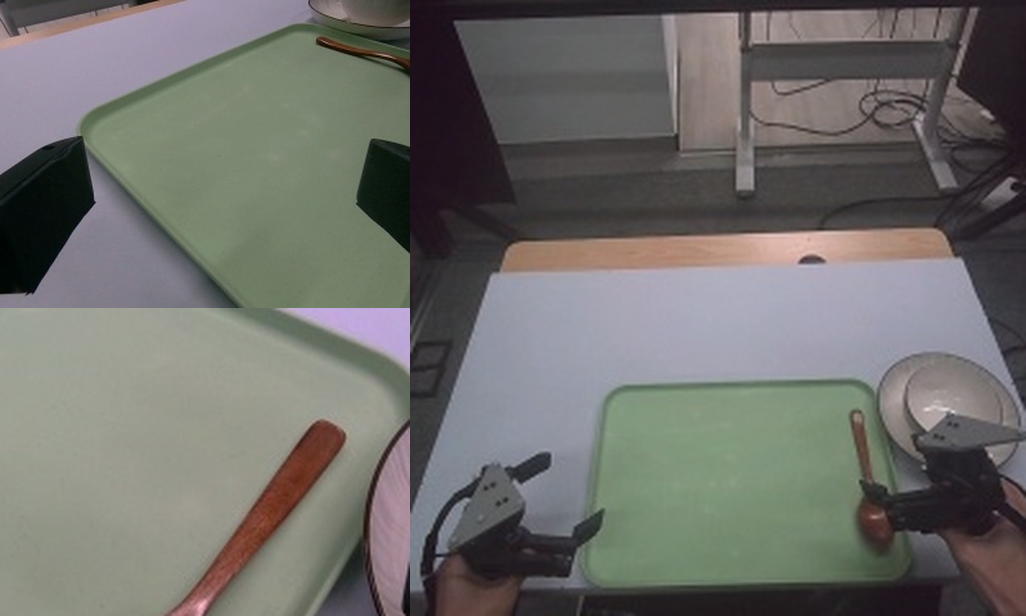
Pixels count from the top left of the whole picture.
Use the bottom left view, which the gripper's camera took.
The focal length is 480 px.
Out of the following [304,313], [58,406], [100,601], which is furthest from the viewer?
[304,313]

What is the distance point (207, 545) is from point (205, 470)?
35 millimetres

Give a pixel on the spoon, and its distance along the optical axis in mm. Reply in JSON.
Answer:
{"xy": [216, 577], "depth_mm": 170}

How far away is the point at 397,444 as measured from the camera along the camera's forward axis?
0.605 feet

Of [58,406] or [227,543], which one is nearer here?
[227,543]

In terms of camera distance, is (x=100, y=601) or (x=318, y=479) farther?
(x=318, y=479)

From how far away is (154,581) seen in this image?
17.7 cm

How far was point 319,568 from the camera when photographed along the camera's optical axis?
18.2 cm

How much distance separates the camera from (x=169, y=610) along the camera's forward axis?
17.1 cm

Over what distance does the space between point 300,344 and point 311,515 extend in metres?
0.096

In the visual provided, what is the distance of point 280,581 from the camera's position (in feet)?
0.591

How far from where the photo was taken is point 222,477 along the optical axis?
0.206 m

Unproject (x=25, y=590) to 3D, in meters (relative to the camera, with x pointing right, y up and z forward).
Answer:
(-0.068, -0.048, 0.173)

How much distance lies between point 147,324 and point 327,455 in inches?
4.67

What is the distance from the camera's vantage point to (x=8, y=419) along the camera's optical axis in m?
0.220

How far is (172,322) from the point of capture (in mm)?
260

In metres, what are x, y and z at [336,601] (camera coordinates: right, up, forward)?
(0.048, -0.052, 0.180)

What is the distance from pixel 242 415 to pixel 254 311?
0.066m
